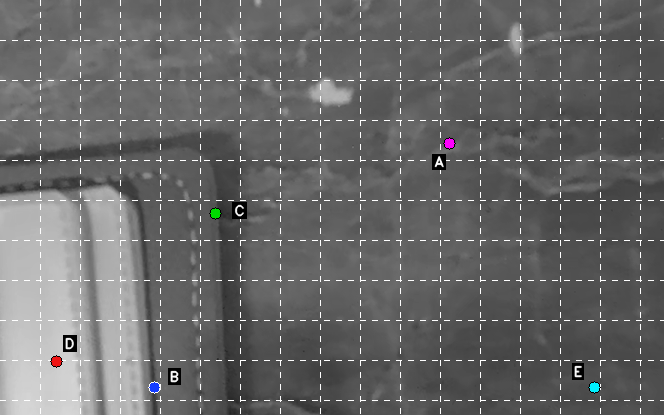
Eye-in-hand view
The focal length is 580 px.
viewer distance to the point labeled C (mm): 89
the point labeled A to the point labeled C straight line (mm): 36
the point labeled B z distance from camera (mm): 83
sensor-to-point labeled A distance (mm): 92
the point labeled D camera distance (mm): 78
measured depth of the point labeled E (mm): 90
